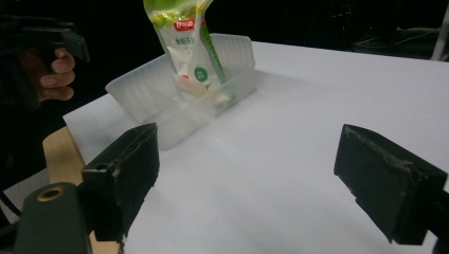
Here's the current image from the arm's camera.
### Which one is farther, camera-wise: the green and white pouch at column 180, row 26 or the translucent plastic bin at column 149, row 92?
The translucent plastic bin

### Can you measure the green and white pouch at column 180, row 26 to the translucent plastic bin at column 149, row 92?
13.7 cm

